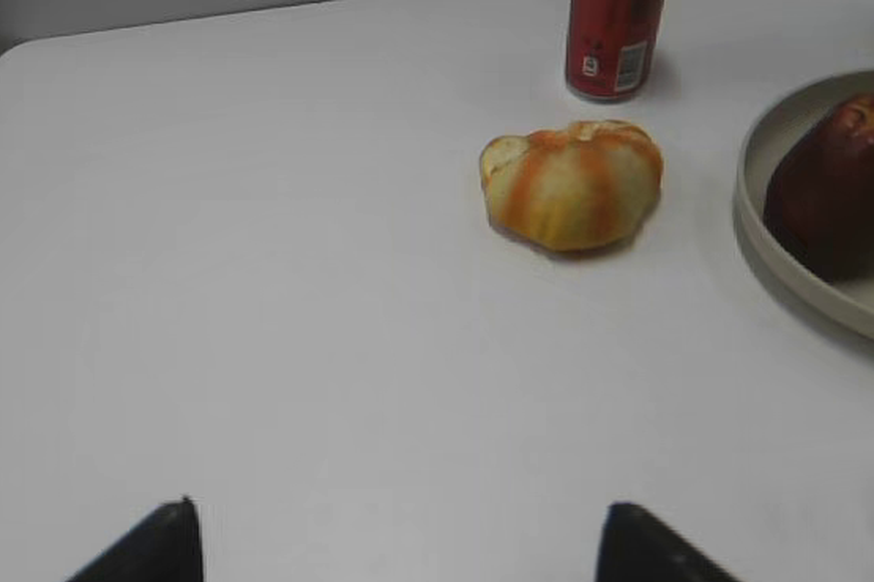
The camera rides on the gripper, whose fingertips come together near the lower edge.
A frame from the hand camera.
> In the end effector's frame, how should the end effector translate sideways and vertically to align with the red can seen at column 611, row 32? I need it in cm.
Move the gripper 13.3 cm to the right and 8.4 cm up.
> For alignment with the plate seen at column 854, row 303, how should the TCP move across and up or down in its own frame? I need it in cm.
The alignment correction needed for the plate seen at column 854, row 303 in the tool frame is 21.2 cm to the right and 3.4 cm down.
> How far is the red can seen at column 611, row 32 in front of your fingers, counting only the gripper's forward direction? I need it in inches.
The red can seen at column 611, row 32: 15.9 in.
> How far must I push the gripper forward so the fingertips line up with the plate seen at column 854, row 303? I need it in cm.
Roughly 24.0 cm.
